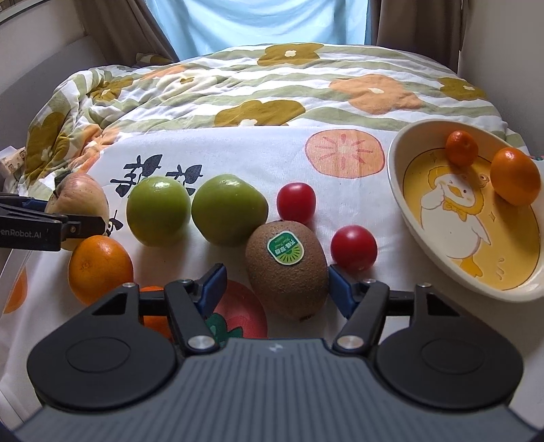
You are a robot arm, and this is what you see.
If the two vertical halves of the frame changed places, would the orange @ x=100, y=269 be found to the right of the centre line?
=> yes
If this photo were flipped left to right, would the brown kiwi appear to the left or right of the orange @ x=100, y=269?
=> left
